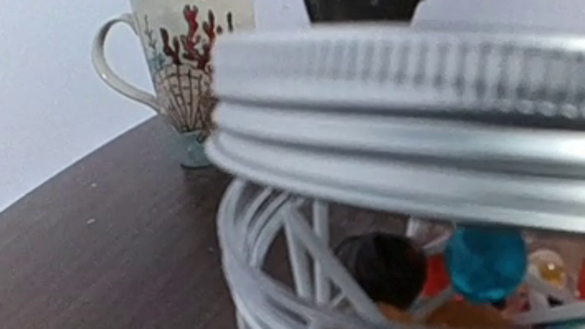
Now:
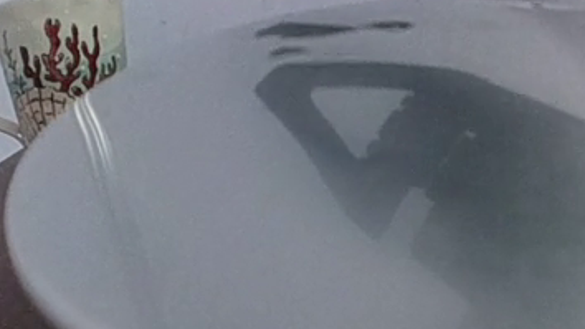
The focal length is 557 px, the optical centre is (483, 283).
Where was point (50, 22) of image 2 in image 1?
[188, 8]
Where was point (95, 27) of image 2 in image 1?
[229, 13]
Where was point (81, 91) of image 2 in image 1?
[214, 69]
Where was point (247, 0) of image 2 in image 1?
out of view
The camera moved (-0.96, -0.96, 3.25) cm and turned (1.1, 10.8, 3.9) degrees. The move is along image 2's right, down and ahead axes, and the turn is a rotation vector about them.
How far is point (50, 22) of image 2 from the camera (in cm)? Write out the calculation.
Match in image 1: (188, 8)
Lens distortion: too large to triangulate
Depth by eye ≈ 23.0 cm
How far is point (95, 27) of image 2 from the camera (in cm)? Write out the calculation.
Match in image 1: (229, 13)
Lens distortion: too large to triangulate
Depth by eye ≈ 25.4 cm
